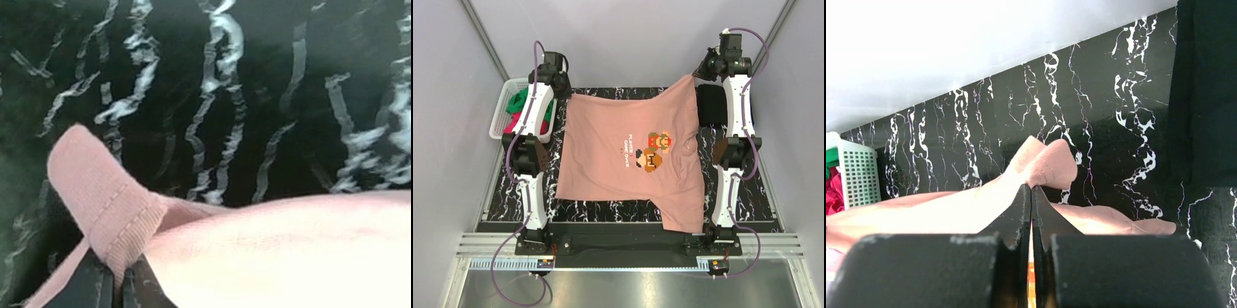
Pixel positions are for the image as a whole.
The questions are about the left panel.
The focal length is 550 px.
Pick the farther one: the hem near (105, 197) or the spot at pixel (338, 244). It would be the spot at pixel (338, 244).
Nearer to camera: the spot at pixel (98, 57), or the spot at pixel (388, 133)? The spot at pixel (98, 57), it seems.
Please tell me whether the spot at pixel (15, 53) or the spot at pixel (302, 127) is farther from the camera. The spot at pixel (302, 127) is further.
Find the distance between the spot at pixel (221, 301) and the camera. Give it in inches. 9.0 inches, roughly.
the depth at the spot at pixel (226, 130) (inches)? Around 13.5 inches.
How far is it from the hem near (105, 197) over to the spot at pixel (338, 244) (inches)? Straight line: 5.7 inches.
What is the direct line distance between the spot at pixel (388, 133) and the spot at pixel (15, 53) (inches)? Best guess: 9.6 inches.
